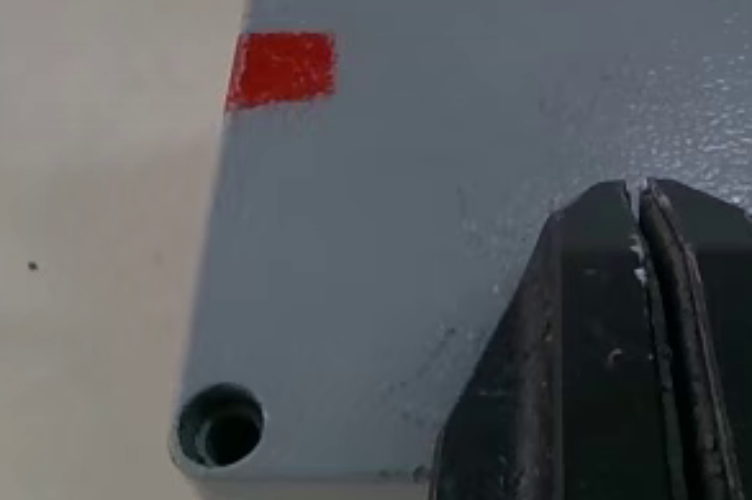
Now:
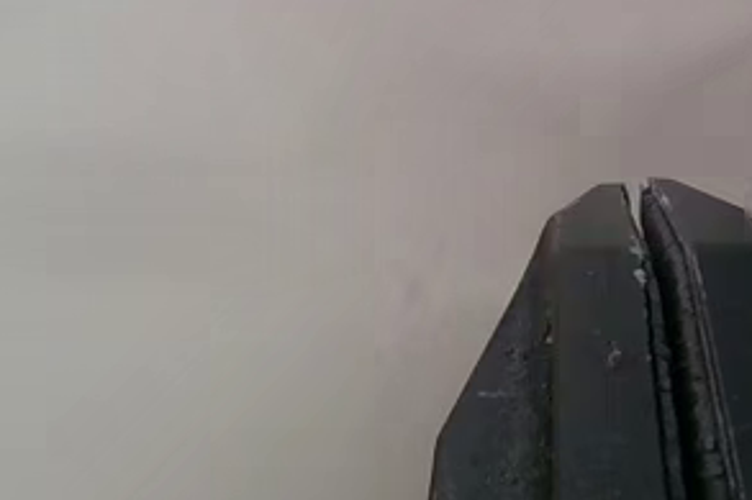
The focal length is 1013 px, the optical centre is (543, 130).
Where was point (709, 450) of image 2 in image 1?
on the gripper
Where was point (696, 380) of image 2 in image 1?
on the gripper
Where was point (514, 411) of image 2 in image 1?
on the gripper
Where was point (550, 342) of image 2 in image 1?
on the gripper
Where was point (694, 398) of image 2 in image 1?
on the gripper
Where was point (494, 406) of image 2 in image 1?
on the gripper
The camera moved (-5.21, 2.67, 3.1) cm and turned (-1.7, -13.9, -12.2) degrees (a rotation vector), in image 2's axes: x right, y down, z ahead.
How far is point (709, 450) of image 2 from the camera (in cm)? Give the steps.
In image 1: it moves with the camera, so can't triangulate
Estimated depth ≈ 6.1 cm
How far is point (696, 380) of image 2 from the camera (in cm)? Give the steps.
In image 1: it moves with the camera, so can't triangulate
Estimated depth ≈ 6.5 cm
